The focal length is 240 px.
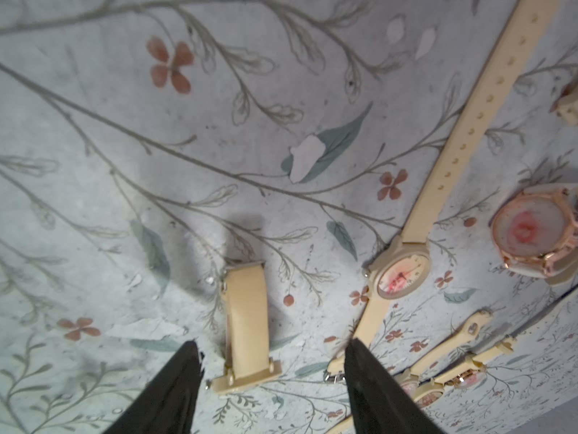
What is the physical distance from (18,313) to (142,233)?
5.6 cm

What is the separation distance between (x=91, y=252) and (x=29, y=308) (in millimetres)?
34

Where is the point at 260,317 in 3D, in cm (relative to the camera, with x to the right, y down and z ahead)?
(-1.1, 3.7, 9.4)

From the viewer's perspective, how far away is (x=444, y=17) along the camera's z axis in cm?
7.5

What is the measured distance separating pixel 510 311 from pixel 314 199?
0.690 feet

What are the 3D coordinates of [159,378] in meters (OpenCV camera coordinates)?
(-0.038, 0.044, 0.069)

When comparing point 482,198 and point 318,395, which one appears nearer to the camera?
point 482,198

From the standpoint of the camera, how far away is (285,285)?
116mm

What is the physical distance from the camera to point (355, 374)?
84 millimetres

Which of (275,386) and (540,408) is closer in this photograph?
(275,386)

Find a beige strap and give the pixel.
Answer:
(245, 323)

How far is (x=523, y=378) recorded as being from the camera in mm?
319

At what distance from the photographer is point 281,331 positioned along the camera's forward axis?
5.25 inches

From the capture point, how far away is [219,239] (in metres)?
0.09

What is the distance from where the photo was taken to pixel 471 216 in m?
0.13

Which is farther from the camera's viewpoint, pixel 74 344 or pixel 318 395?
pixel 318 395

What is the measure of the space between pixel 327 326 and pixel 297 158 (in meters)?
0.10

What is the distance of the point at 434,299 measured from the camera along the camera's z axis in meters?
0.16
